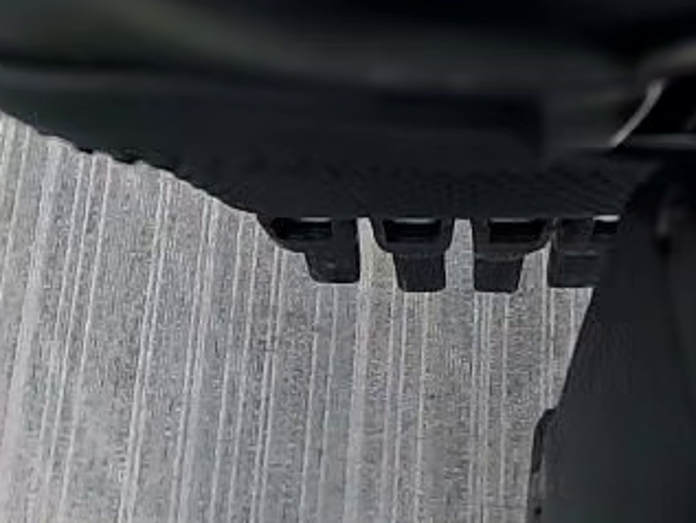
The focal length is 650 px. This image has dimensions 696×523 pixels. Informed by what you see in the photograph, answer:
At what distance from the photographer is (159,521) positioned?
59.2 cm

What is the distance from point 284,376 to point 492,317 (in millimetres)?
207

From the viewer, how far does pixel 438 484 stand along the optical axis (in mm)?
572

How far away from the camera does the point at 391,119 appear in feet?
0.19

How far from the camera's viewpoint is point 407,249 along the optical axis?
0.11 m

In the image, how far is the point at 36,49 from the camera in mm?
57

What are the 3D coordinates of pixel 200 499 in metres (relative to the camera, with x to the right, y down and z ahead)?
(-0.134, 0.216, 0.594)

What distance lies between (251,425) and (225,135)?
1.898ft

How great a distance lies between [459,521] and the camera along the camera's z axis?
0.56 m

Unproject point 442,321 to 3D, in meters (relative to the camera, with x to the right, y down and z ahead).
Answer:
(0.091, 0.057, 0.628)

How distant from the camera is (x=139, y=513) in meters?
0.60

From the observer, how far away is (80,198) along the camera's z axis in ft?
2.36

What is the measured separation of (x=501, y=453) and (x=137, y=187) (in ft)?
1.46

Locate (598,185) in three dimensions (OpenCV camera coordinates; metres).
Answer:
(0.025, -0.008, 0.064)

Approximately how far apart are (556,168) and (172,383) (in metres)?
0.62

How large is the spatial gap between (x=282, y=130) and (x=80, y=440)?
63.9cm

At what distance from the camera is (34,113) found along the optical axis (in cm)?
6.3

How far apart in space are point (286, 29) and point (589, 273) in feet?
0.24
